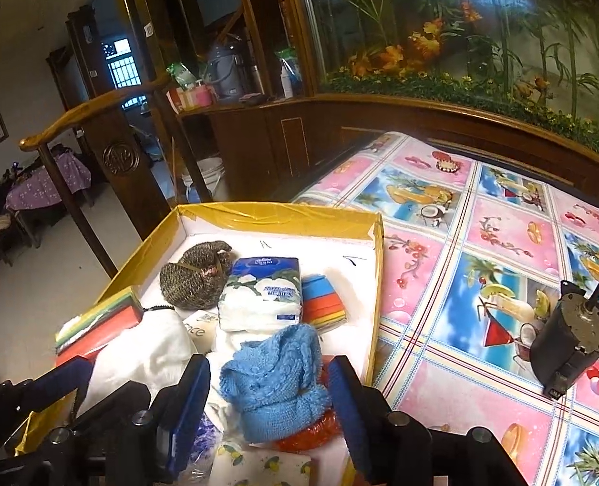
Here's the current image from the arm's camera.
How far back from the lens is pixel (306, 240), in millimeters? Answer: 310mm or so.
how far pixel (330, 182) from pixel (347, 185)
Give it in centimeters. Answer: Close to 2.5cm.
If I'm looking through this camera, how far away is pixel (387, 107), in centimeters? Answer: I'd estimate 114.7cm.
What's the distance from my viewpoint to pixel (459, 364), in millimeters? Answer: Looks like 188mm.
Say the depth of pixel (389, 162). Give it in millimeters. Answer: About 463mm.
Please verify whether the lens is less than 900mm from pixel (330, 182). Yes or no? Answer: yes
